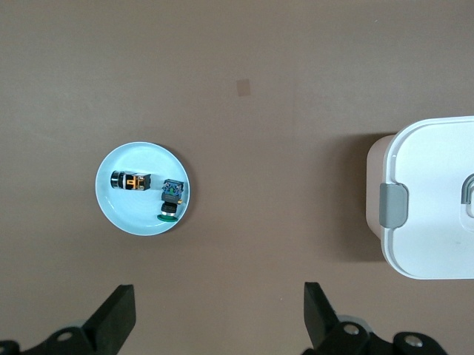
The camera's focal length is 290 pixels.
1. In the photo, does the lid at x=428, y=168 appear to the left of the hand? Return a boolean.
false
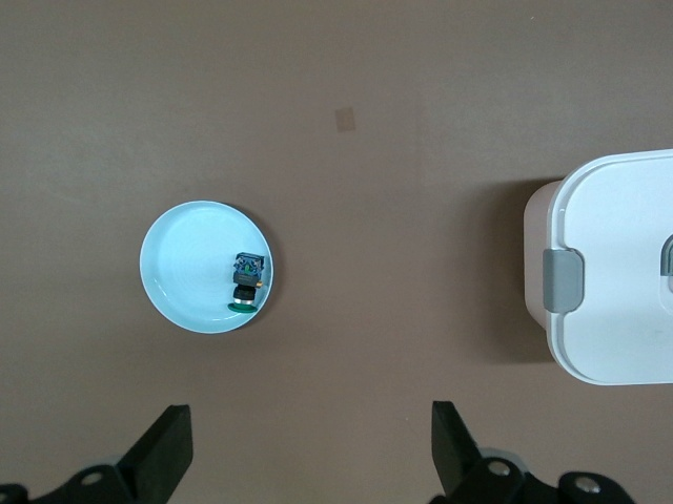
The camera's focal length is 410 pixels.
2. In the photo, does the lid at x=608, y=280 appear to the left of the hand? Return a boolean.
false
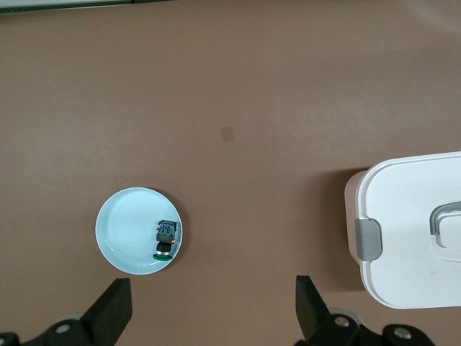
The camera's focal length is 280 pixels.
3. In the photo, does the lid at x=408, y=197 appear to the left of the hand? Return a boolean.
false
